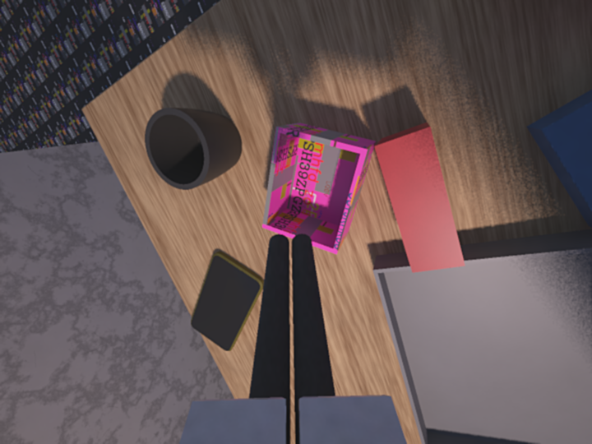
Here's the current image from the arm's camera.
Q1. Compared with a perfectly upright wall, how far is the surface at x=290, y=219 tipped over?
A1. 0°

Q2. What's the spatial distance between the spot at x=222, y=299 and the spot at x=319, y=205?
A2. 7.1 in

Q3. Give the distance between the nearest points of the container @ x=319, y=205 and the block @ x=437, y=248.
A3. 0.2 in

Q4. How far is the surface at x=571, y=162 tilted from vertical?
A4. 90°

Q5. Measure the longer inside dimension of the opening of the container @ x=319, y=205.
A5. 2.9 in

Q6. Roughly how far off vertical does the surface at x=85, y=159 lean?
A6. 0°

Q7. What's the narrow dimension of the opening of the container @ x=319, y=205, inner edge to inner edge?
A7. 2.3 in

